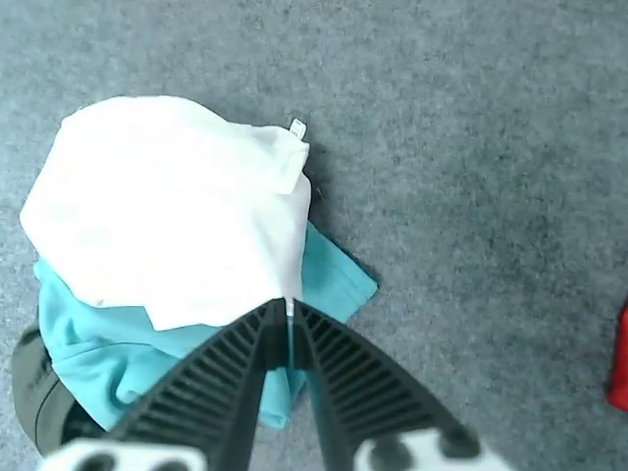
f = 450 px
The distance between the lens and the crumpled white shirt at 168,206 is 227 millimeters.
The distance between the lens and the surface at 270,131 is 274 millimeters.
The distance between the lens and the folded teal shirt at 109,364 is 243 millimeters.
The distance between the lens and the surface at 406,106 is 285 millimeters.
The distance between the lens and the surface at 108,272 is 228 millimeters.
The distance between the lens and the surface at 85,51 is 298 millimeters.
